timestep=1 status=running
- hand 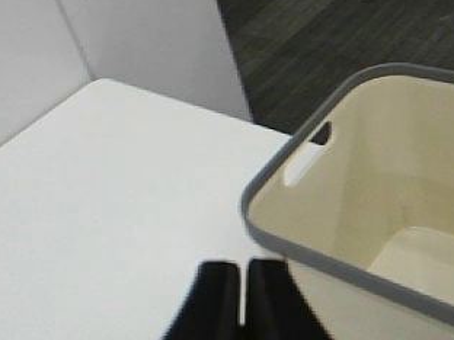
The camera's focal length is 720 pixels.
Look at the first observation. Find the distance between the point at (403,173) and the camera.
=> 768 mm.
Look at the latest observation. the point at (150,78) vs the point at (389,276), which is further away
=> The point at (150,78).
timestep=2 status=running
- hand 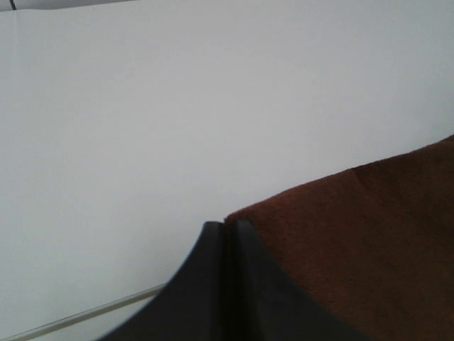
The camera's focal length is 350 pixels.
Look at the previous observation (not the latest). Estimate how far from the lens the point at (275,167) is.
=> 633 mm.
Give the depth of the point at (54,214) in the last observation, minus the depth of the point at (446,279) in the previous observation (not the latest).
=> -488 mm.
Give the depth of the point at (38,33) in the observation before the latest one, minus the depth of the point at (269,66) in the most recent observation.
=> 735 mm.
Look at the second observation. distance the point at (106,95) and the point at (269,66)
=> 201 mm.
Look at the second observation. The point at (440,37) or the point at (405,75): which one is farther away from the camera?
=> The point at (440,37).
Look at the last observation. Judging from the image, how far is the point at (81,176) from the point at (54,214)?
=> 41 mm.
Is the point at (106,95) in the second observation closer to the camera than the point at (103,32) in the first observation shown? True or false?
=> True.
